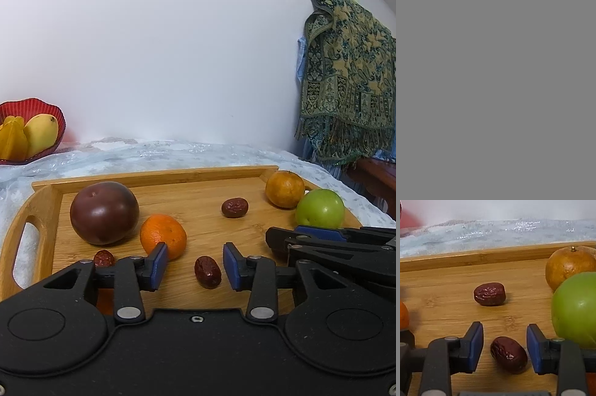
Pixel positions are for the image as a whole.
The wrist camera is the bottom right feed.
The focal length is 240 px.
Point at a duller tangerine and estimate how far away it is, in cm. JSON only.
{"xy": [571, 266], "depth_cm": 21.5}
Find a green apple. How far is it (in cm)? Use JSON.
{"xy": [590, 309], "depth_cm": 14.8}
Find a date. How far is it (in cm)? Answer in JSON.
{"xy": [509, 354], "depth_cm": 15.8}
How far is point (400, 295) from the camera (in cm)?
26.6
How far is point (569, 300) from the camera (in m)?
0.16
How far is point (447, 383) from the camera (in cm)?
6.3
